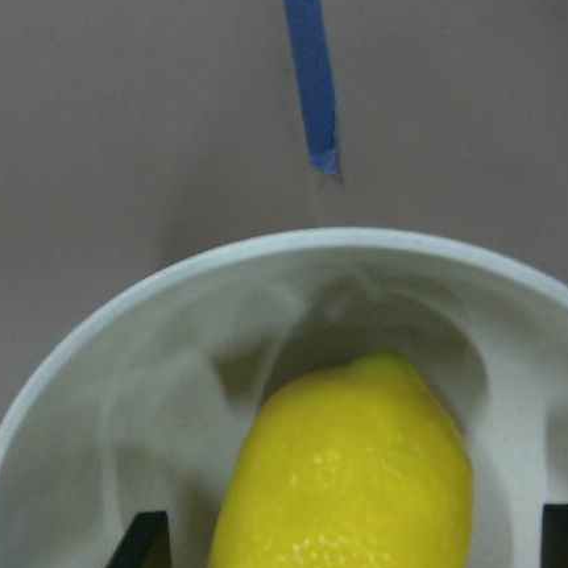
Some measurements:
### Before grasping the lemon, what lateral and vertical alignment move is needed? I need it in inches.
left 0.1 in and up 0.7 in

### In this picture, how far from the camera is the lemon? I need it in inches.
5.0 in

